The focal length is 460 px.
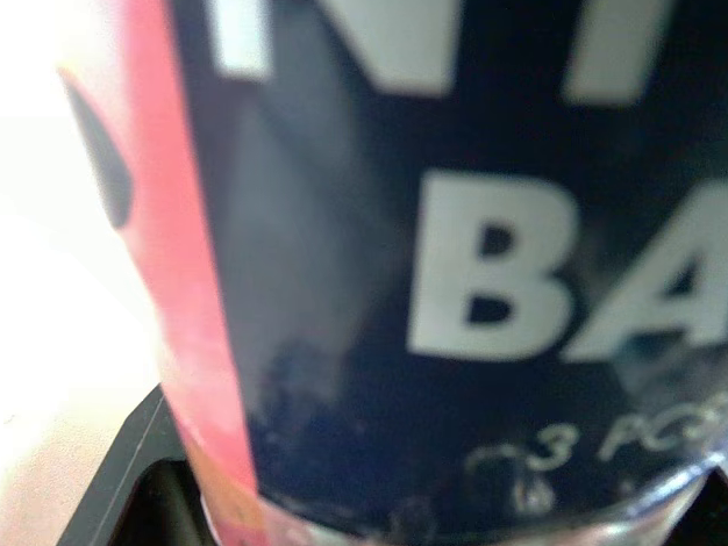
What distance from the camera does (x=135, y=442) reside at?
0.211 feet

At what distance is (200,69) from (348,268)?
23 mm

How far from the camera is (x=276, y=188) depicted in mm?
44

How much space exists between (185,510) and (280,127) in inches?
2.22

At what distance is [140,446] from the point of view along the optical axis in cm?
6.4

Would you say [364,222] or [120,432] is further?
[120,432]

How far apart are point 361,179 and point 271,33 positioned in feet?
0.048

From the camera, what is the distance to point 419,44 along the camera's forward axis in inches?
1.48

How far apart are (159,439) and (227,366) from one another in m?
0.021

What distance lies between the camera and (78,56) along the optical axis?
1.78 inches

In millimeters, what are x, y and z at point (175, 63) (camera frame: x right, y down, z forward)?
(-17, -19, 42)

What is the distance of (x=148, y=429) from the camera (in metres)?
0.066

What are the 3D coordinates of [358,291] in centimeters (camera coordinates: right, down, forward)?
(-0.1, 0.2, 4.7)

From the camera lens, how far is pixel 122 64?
0.142ft

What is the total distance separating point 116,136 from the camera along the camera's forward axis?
0.047 metres

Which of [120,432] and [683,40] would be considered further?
[120,432]

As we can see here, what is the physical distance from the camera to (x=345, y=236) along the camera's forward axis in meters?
0.045

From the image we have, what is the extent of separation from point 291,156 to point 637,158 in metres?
0.031

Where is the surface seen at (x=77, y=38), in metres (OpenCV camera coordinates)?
(-0.028, -0.023, 0.044)
